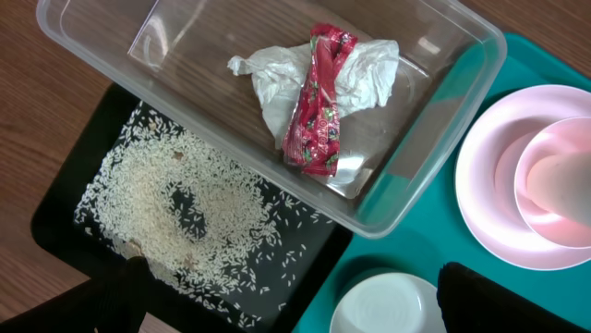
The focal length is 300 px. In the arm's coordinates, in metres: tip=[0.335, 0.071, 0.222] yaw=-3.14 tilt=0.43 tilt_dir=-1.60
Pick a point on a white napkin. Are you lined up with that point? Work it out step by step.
White napkin: at (278, 65)
Going straight down, the gripper lands at: (292, 193)
Gap right in the picture ≈ -0.014 m
Gap up in the picture ≈ 0.118 m
Picture right, in the arm's axes = (cos(yaw), sin(yaw)) = (cos(-3.14), sin(-3.14)) = (-1.000, -0.002)
Picture up, in the arm's axes = (-sin(yaw), cos(yaw)) = (0.002, -1.000)
Move = gap right × picture right + gap up × picture up = -0.014 × (-1.000, -0.002) + 0.118 × (0.002, -1.000) = (0.014, -0.118) m
New position = tip + move = (0.335, 0.071) + (0.014, -0.118) = (0.349, -0.047) m
Length of the move = √(0.014² + (-0.118)²) = 0.119 m
Lined up (within 0.02 m)? 0.119 ≥ 0.02, so no
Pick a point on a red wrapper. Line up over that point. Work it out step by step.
Red wrapper: at (310, 146)
Going straight down, the gripper lands at: (292, 193)
Gap right in the picture ≈ 0.015 m
Gap up in the picture ≈ 0.048 m
Picture right, in the arm's axes = (cos(yaw), sin(yaw)) = (cos(-3.14), sin(-3.14)) = (-1.000, -0.002)
Picture up, in the arm's axes = (-sin(yaw), cos(yaw)) = (0.002, -1.000)
Move = gap right × picture right + gap up × picture up = 0.015 × (-1.000, -0.002) + 0.048 × (0.002, -1.000) = (-0.015, -0.048) m
New position = tip + move = (0.335, 0.071) + (-0.015, -0.048) = (0.320, 0.023) m
Length of the move = √((-0.015)² + (-0.048)²) = 0.050 m
Lined up to begin with (within 0.02 m)? 0.050 ≥ 0.02, so no
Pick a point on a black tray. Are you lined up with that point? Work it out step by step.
Black tray: at (60, 237)
Going straight down, the gripper lands at: (292, 193)
Gap right in the picture ≈ -0.245 m
Gap up in the picture ≈ -0.048 m
Picture right, in the arm's axes = (cos(yaw), sin(yaw)) = (cos(-3.14), sin(-3.14)) = (-1.000, -0.002)
Picture up, in the arm's axes = (-sin(yaw), cos(yaw)) = (0.002, -1.000)
Move = gap right × picture right + gap up × picture up = -0.245 × (-1.000, -0.002) + (-0.048) × (0.002, -1.000) = (0.245, 0.048) m
New position = tip + move = (0.335, 0.071) + (0.245, 0.048) = (0.580, 0.119) m
Length of the move = √(0.245² + 0.048²) = 0.250 m
Lined up (within 0.02 m)? 0.250 ≥ 0.02, so no
